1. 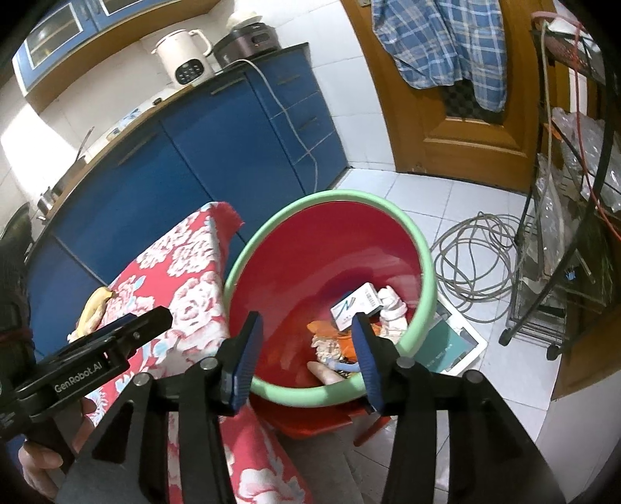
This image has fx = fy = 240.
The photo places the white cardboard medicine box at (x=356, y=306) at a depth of forty-one centimetres.
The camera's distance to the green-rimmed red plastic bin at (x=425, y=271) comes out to nineteen centimetres.
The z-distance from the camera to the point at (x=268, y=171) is ninety-two centimetres.
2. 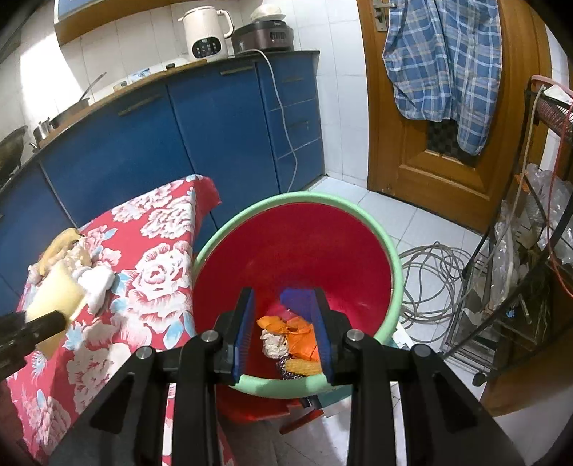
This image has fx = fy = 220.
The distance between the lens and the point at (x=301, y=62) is eighty-six centimetres.
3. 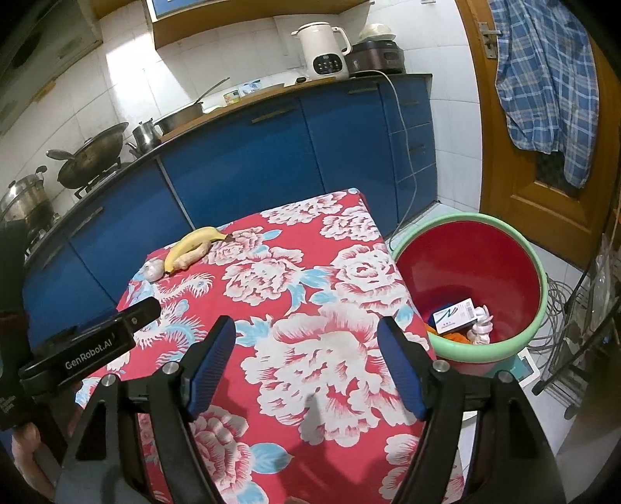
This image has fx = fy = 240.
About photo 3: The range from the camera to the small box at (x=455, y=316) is forty-one centimetres.
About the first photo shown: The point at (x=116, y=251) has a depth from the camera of fifty-five centimetres.
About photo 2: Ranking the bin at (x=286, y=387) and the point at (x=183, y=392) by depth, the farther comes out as the bin at (x=286, y=387).
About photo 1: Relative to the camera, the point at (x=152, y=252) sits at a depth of forty-one centimetres.
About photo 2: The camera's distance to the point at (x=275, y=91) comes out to eighty-four centimetres.
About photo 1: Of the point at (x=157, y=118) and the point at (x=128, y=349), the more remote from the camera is the point at (x=157, y=118).
